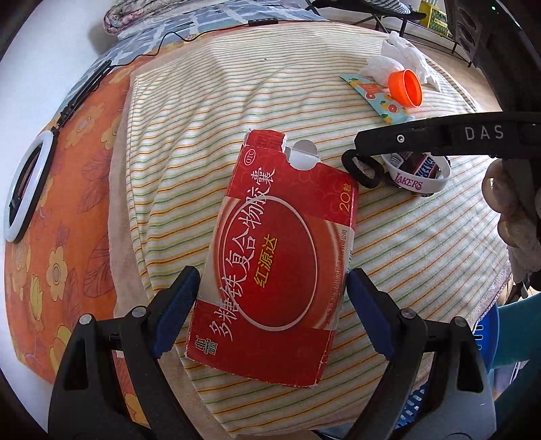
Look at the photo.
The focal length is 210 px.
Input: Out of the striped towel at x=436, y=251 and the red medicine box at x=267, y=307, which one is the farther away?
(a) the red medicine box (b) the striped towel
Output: b
